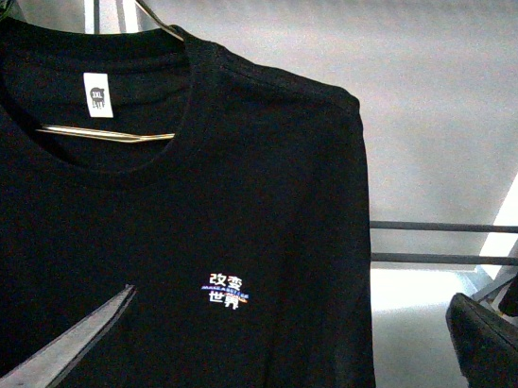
### Lateral offset direction of the black T-shirt at (191,209) relative to the TCP: left or right?
Left

### Checking: how far is the black T-shirt at (191,209) from my camera right now?
32.0cm

